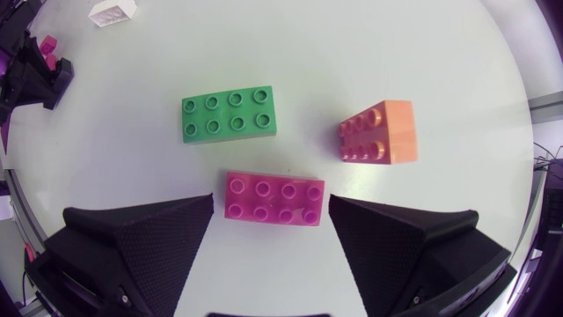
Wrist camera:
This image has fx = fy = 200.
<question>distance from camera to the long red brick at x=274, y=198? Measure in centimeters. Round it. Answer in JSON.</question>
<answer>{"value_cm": 12}</answer>
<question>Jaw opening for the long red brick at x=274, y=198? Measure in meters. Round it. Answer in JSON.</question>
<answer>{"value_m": 0.03}</answer>
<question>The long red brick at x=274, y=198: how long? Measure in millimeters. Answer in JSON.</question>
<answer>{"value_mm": 62}</answer>
